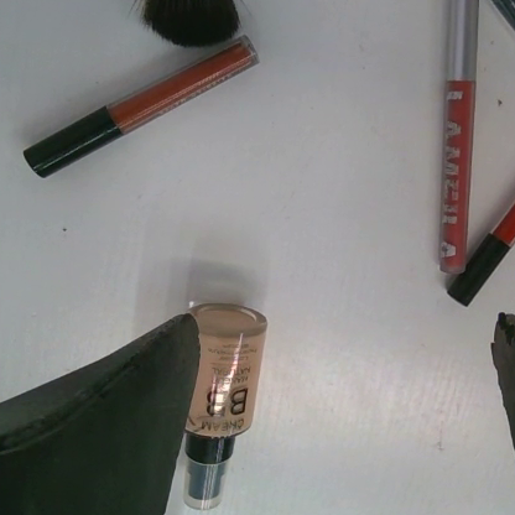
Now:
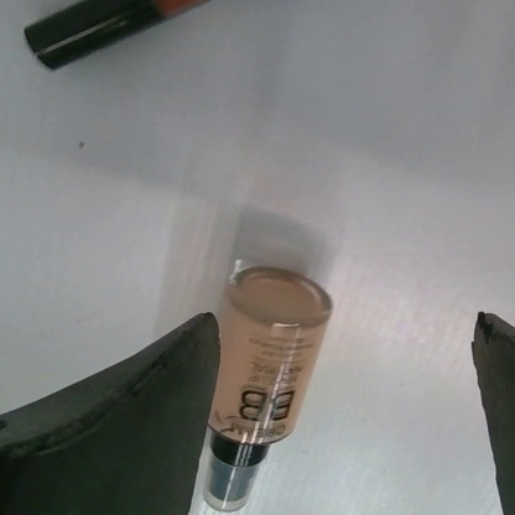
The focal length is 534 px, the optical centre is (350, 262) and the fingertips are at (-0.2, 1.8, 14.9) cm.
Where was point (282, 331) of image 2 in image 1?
[231, 340]
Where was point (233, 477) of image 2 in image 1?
[207, 475]
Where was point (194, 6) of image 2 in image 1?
[143, 124]
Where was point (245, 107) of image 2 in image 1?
[185, 188]
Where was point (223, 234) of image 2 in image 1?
[177, 283]
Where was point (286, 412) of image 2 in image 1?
[243, 408]
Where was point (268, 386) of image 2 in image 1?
[226, 386]
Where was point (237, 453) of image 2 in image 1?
[208, 451]
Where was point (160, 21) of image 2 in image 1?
[119, 137]
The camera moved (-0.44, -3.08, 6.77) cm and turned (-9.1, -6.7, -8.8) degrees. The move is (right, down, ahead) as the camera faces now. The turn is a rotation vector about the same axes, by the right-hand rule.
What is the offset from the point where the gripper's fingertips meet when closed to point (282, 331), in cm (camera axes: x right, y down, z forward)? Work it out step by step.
Same point in image 1: (231, 340)
Lens distortion: small
With the camera's turn undone = (231, 340) rotated by (9.1, 6.7, 8.8) degrees = (292, 240)
Disparity in y = 240 - 331 = -91 px
Pixels from centre = 240 - 262 = -22 px
Depth = (focal length * move down - pixels from centre * move ahead) / disparity = (534 * (-3.08) - (-22) * 6.77) / (-91) = (-1644.72 - (-148.94)) / (-91) = -1495.78 / (-91) = 16.4 cm
Right of the camera = (x - centre x) * depth / focal length = (282 - 350) * 16.4 / 534 = -2.1 cm
Down from the camera = (y - centre y) * depth / focal length = (331 - 262) * 16.4 / 534 = 2.1 cm
Offset = (right, down, depth) - fingertips = (-2.1, 2.1, 16.4) - (-0.2, 1.8, 14.9) = (-1.9, 0.3, 1.5) cm
Between the fingers? maybe
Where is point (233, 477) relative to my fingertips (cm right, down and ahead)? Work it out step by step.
Same point in image 1: (207, 475)
Lens distortion: small
With the camera's turn undone = (207, 475) rotated by (9.1, 6.7, 8.8) degrees = (255, 360)
Disparity in y = 360 - 477 = -117 px
Pixels from centre = 360 - 262 = 98 px
Depth = (focal length * move down - pixels from centre * move ahead) / disparity = (534 * (-3.08) - 98 * 6.77) / (-117) = (-1644.72 - 663.46) / (-117) = -2308.18 / (-117) = 19.7 cm
Right of the camera = (x - centre x) * depth / focal length = (233 - 350) * 19.7 / 534 = -4.3 cm
Down from the camera = (y - centre y) * depth / focal length = (477 - 262) * 19.7 / 534 = 7.9 cm
Offset = (right, down, depth) - fingertips = (-4.3, 7.9, 19.7) - (-0.2, 1.8, 14.9) = (-4.1, 6.1, 4.8) cm
Between the fingers? no
